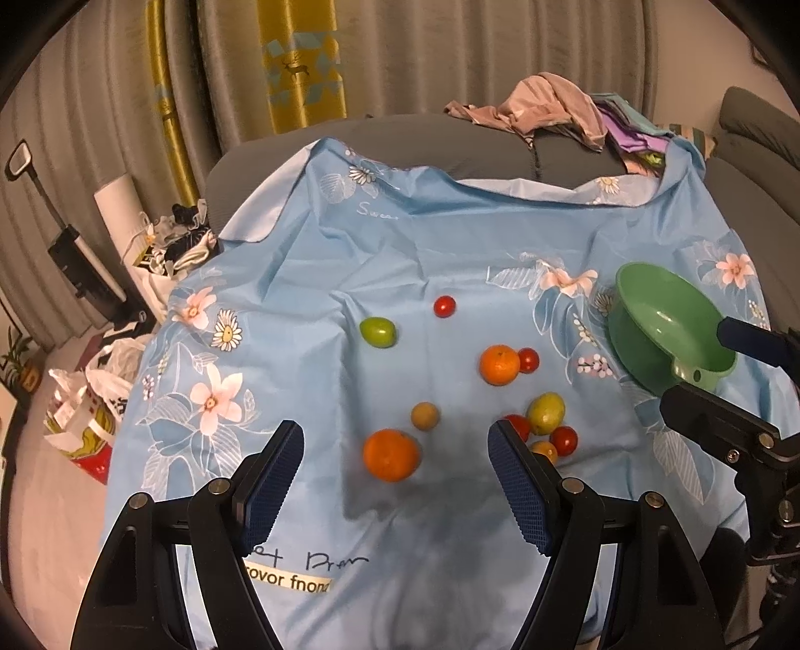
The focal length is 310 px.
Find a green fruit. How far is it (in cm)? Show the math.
Position in the image: (379, 332)
Edges: (360, 332), (396, 332)
Apparent span = 396 - 360 = 36 px
Actual span: about 4.0 cm
Distance = focal length * actual span / apparent span = 310 * 4.0 / 36 = 34.4 cm
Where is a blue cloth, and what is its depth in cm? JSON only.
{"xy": [429, 563], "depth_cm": 19.1}
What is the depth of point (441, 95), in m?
0.781
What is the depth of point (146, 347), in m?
0.378
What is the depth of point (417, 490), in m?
0.238
